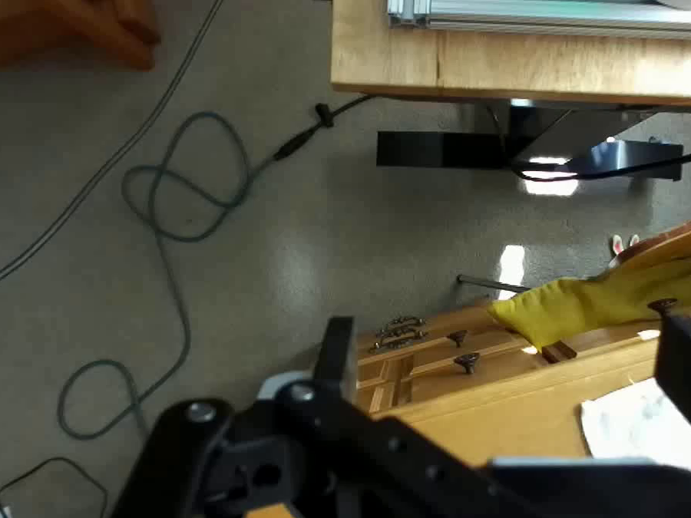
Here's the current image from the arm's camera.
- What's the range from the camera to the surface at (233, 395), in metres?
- 1.386 m
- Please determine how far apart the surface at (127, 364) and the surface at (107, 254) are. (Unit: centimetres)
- 27.1 cm
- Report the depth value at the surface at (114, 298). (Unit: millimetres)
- 1423 mm
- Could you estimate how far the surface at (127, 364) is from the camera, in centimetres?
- 142.1 cm
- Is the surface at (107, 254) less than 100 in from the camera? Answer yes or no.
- Yes
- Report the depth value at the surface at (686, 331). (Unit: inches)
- 5.3 in
